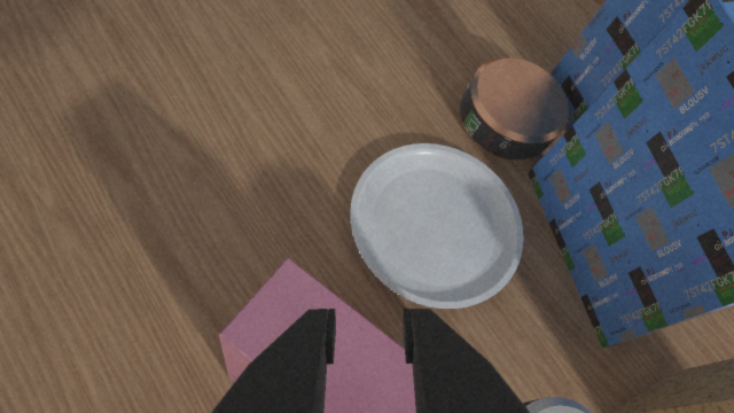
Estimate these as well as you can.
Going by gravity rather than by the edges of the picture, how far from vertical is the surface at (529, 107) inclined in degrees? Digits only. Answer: 90
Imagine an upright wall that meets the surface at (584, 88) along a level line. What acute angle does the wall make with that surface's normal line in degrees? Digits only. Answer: 90
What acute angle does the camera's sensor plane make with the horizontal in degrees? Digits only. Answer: 28
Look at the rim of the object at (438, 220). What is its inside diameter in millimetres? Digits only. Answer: 124
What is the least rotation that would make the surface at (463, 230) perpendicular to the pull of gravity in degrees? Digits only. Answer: 0
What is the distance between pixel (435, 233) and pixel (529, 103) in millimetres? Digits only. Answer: 134
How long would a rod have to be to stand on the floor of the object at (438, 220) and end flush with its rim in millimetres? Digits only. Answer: 9
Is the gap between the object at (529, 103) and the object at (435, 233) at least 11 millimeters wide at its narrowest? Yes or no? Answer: yes
